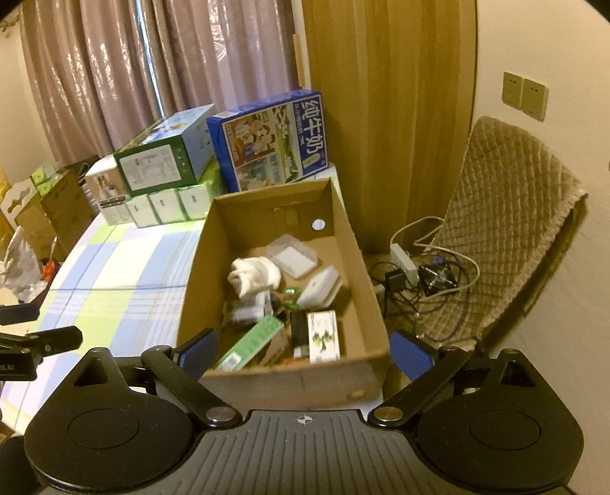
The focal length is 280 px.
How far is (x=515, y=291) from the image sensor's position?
0.53 meters

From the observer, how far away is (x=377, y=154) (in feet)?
2.67

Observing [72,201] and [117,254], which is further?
[72,201]

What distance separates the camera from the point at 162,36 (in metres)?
1.03

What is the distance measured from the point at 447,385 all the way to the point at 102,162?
0.91 m

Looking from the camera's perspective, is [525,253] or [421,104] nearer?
[525,253]

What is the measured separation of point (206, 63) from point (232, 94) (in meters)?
0.25

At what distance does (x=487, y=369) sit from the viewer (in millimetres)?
71

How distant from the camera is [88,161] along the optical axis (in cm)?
136.5

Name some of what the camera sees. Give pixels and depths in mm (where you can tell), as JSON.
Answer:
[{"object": "quilted chair", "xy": [507, 213], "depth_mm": 559}, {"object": "open cardboard box", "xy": [198, 266], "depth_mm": 378}, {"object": "clear plastic case", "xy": [292, 254]}, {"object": "white cloth", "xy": [254, 280], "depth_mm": 446}, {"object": "green packet", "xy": [252, 343], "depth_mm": 351}, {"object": "small green-and-white carton", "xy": [324, 341], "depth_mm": 375}]

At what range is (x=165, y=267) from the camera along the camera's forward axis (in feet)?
1.87

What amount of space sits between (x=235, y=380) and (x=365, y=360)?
124mm

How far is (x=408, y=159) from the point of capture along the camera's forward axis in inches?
32.51

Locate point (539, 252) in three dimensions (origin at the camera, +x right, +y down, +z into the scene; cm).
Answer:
(49.5, -2.4, 45.0)

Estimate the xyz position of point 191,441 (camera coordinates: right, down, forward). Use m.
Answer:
(-0.023, 0.036, 0.047)

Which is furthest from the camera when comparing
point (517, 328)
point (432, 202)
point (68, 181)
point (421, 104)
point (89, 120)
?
point (89, 120)

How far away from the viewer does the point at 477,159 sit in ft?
2.16

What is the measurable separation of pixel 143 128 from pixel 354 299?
1.70 m
